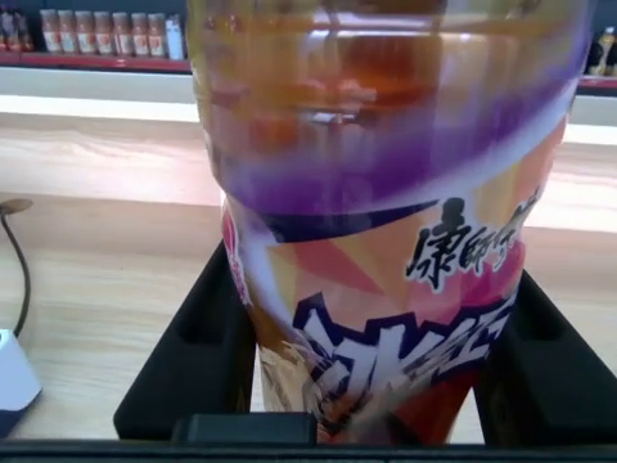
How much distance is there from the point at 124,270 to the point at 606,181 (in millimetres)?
565

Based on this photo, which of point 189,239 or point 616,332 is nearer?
point 616,332

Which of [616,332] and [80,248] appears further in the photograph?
[80,248]

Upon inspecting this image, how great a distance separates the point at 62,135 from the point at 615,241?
734mm

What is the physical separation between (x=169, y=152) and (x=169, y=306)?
243mm

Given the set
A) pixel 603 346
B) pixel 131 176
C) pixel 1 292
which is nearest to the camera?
pixel 603 346

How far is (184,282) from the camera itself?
46.6 centimetres

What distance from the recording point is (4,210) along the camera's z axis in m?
0.603

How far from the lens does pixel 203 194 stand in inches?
24.03

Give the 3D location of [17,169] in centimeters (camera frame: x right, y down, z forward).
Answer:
(-42.1, -9.1, 63.2)

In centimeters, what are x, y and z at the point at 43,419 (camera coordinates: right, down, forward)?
(-20.1, 14.3, 33.0)

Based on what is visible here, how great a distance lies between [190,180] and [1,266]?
0.240m

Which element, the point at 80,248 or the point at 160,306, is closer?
the point at 160,306

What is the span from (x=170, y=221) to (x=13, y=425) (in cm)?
30.1

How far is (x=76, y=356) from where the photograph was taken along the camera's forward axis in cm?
38.4

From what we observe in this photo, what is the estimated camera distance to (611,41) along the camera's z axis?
1.464 meters

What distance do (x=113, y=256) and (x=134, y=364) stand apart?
0.179 metres

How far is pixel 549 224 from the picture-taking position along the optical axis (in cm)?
53.0

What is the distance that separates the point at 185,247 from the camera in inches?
20.55

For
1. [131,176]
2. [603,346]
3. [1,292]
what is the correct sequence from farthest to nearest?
[131,176], [1,292], [603,346]

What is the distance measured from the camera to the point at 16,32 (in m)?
1.744

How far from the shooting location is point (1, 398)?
0.989 ft

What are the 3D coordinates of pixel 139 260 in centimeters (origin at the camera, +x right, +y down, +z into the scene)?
(-19.5, 3.3, 50.1)
